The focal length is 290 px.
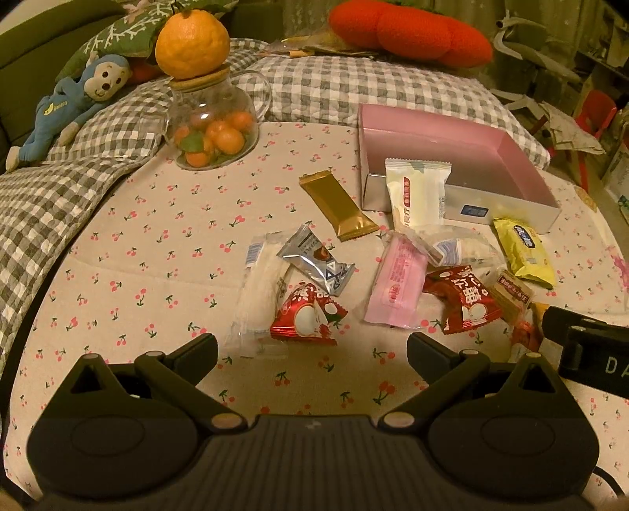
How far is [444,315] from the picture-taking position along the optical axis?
0.755ft

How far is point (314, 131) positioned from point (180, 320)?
1.107ft

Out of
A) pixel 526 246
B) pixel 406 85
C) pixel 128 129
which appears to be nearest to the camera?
pixel 526 246

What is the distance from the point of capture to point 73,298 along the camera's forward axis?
0.244m

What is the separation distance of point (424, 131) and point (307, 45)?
1.072 feet

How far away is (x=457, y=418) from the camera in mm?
55

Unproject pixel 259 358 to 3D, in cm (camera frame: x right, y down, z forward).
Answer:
(-4.1, 7.1, 21.7)

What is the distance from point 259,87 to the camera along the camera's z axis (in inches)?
16.22

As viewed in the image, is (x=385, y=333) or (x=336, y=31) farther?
(x=336, y=31)

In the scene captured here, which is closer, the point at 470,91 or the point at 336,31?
the point at 470,91

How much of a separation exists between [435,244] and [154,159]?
0.392 meters

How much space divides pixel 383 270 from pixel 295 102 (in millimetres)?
336

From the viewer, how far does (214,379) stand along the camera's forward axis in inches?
8.07

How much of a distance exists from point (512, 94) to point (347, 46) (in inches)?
66.52

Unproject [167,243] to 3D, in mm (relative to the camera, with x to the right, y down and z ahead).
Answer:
(-158, -25, 291)

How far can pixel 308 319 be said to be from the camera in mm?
197

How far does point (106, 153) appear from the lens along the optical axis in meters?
0.382

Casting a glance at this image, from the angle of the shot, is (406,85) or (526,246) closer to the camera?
(526,246)

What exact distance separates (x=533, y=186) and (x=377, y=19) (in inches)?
16.28

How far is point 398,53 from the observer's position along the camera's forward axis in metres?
0.452

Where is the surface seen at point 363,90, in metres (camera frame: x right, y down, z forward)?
(0.084, -0.286, 0.407)

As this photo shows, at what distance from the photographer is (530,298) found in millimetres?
211

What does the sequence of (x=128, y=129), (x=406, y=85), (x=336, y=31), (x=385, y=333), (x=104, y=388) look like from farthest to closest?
(x=336, y=31)
(x=406, y=85)
(x=128, y=129)
(x=385, y=333)
(x=104, y=388)
